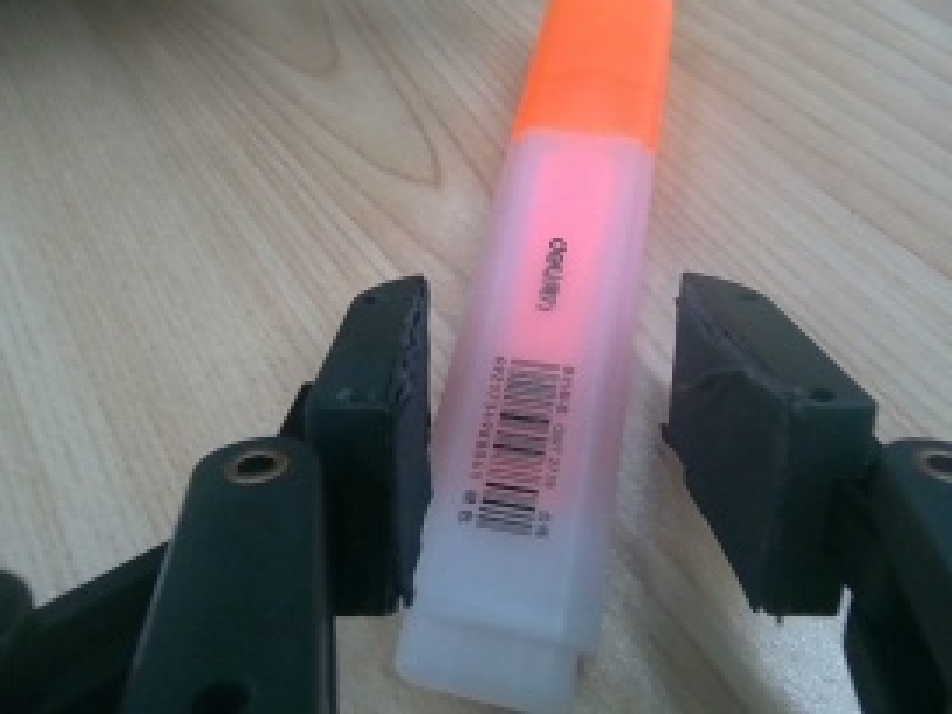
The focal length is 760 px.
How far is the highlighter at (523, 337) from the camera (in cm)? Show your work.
Physical size ≈ 2.3 cm
Edges: (462, 328), (632, 355)
Apparent size = √((632 - 462)² + (355 - 328)²) = 172 px
Depth = focal length × physical size / apparent size = 760 × 2.3 / 172 = 10.2 cm
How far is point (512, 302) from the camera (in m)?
0.106
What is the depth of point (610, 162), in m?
0.119
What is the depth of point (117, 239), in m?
0.137
